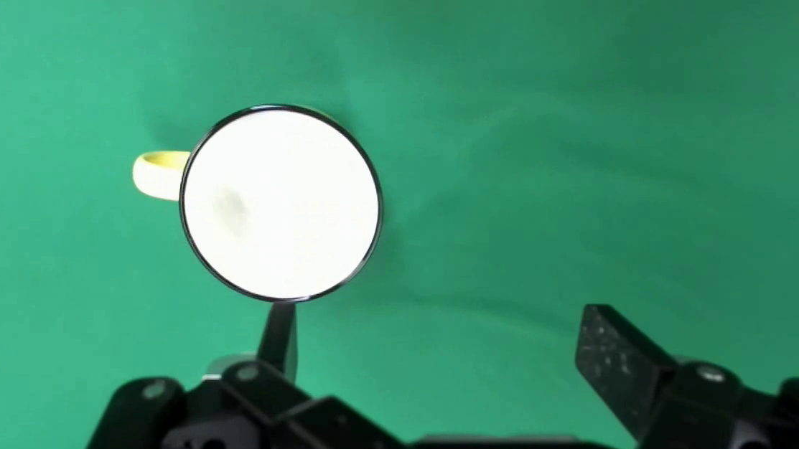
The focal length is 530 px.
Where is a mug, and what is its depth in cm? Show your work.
Position in the image: (282, 204)
Edge pixels: (214, 126), (347, 281)
Span in the image = √((347 - 214)² + (281 - 126)²) = 204 px
True span ≈ 9.7 cm
Distance from the camera = focal length · true span / span in the image = 530 · 9.7 / 204 = 25.2 cm
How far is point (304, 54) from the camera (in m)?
0.307
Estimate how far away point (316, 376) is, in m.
0.382
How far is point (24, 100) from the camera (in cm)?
31.2
